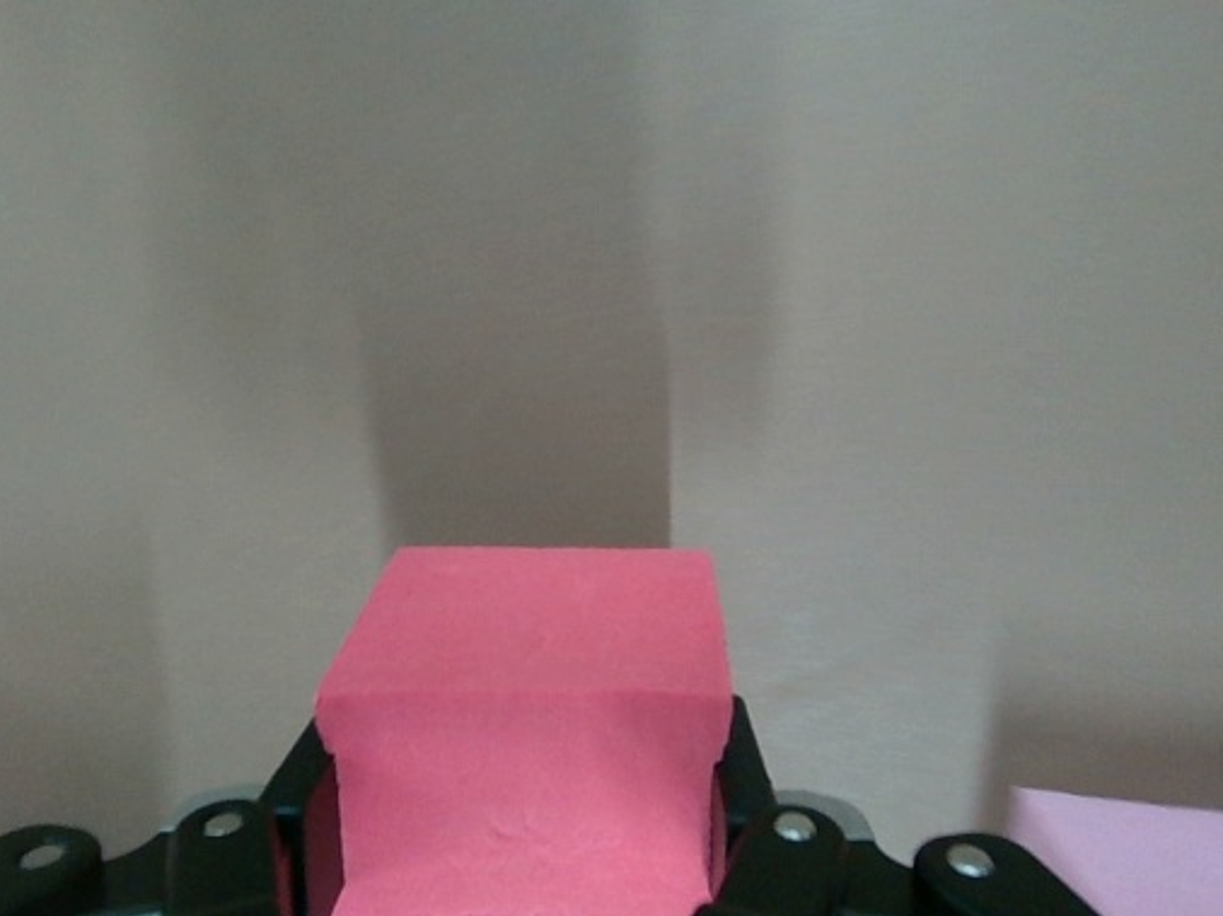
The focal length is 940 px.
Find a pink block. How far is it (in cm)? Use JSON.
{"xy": [523, 706], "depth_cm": 12.9}
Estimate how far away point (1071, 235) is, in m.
0.21
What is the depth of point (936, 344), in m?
0.22
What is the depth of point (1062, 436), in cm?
22.0
